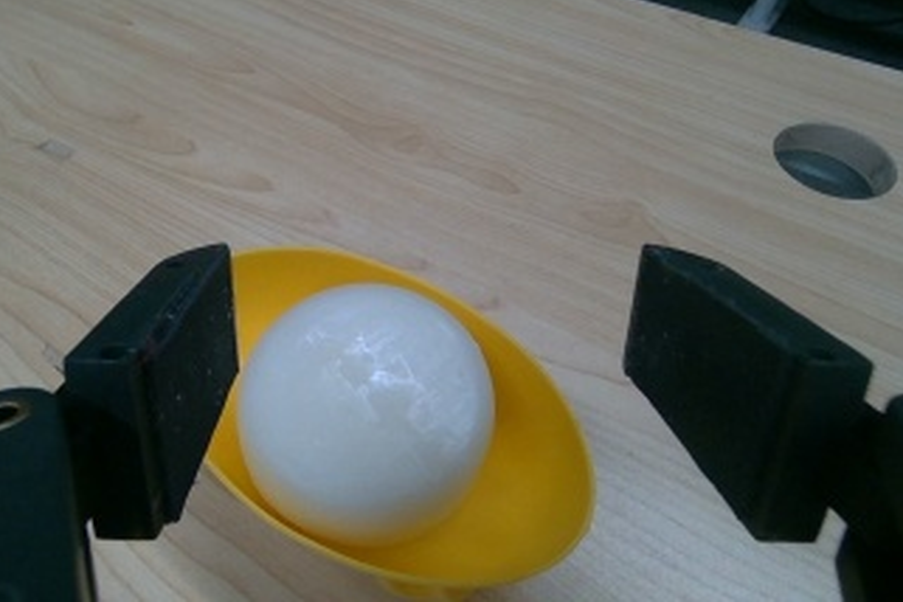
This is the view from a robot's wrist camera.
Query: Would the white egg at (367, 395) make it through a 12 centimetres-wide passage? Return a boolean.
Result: True
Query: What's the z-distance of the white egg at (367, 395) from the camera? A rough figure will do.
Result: Roughly 14 centimetres.
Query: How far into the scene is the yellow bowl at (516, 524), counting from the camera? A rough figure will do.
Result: Roughly 15 centimetres.
